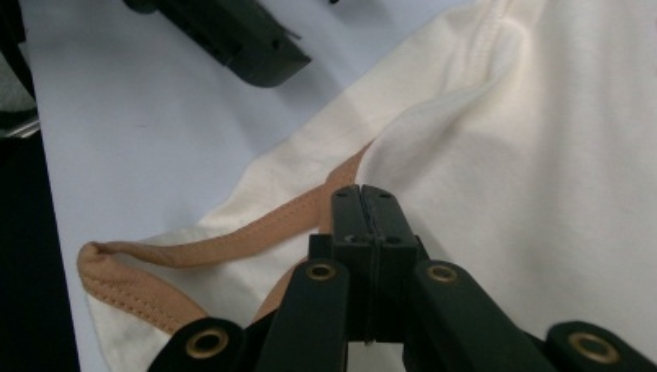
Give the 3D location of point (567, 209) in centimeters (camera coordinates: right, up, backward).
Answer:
(6.2, -0.6, -9.2)

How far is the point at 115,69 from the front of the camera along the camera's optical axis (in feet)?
0.581

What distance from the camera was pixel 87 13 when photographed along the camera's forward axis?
0.199 m

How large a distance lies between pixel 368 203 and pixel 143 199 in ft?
0.329

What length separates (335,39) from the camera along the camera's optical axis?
0.163m

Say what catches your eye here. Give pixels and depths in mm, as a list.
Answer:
- tan binding (249,235): 102 mm

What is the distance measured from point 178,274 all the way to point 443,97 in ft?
0.322

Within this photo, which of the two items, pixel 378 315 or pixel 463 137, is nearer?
pixel 378 315

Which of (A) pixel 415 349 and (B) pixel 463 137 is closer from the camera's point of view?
(A) pixel 415 349

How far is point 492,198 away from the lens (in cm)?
9.6

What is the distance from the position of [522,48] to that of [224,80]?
0.121 metres

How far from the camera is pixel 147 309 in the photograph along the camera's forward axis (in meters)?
0.091

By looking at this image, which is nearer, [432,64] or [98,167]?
[432,64]

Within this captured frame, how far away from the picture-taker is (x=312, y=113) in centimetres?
14.7

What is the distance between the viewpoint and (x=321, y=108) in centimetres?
14.8

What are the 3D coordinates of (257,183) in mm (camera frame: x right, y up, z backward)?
(-27, 1, -137)

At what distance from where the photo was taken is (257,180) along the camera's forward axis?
0.452 feet

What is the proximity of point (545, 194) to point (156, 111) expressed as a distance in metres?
0.156
